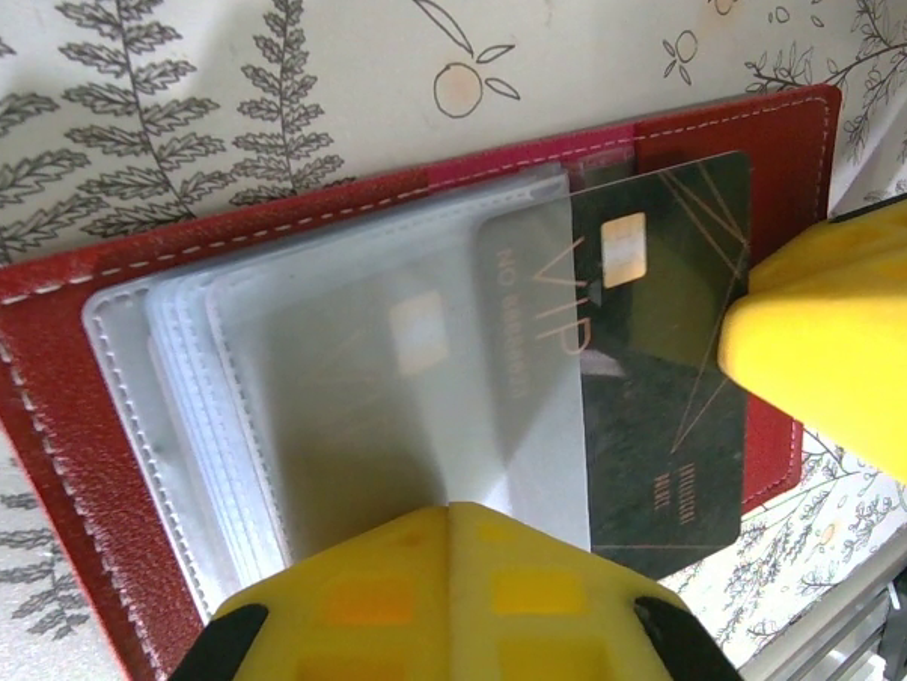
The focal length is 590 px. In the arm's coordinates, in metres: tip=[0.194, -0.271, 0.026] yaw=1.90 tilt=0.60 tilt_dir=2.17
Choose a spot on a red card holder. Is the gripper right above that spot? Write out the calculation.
Red card holder: at (42, 395)
Where the gripper would land: (408, 495)
Gap right in the picture ≈ -0.049 m
Gap up in the picture ≈ 0.034 m
Picture right, in the arm's axes = (cos(yaw), sin(yaw)) = (cos(1.90), sin(1.90)) = (-0.323, 0.946)
Picture up, in the arm's axes = (-sin(yaw), cos(yaw)) = (-0.946, -0.323)
Move = gap right × picture right + gap up × picture up = -0.049 × (-0.323, 0.946) + 0.034 × (-0.946, -0.323) = (-0.016, -0.057) m
Target = tip + move = (0.194, -0.271) + (-0.016, -0.057) = (0.178, -0.328) m
Distance to move = √((-0.016)² + (-0.057)²) = 0.059 m
Lined up (within 0.02 m)? 0.059 ≥ 0.02, so no
